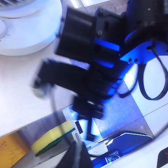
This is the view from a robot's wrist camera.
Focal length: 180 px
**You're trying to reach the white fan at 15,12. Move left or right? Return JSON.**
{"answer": "left"}

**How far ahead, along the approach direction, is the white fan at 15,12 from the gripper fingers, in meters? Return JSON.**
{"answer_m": 0.226}

